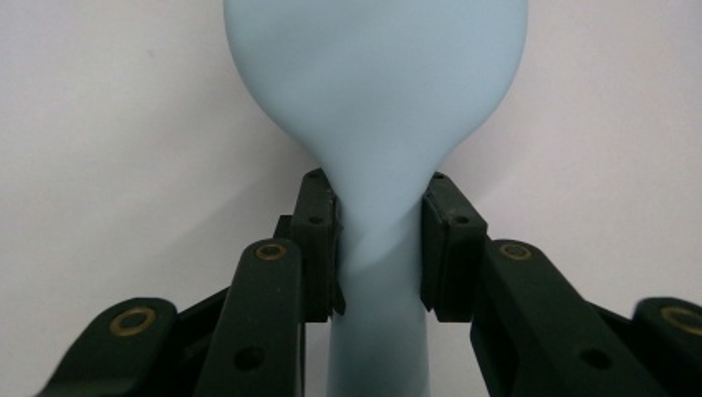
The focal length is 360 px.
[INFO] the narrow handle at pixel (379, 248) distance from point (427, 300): 17 mm
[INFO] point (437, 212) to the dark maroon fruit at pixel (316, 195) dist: no dark maroon fruit in view
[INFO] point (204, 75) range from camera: 137 mm
